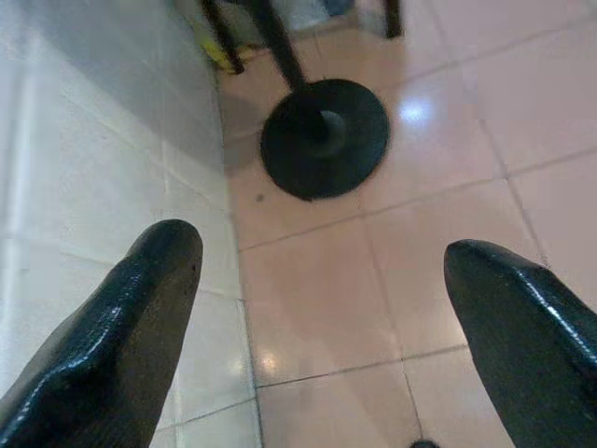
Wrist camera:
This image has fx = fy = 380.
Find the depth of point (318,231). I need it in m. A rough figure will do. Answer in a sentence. The z-distance from the camera to point (318,231) is 0.80 m.
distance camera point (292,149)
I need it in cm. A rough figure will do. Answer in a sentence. Measured from the camera, point (292,149) is 84 cm away.
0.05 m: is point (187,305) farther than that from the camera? yes
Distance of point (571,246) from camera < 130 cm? yes
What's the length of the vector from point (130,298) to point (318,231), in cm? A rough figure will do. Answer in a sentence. From point (130,298) to point (318,231) it is 74 cm.
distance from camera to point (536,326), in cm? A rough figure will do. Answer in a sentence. Point (536,326) sits 7 cm from the camera.
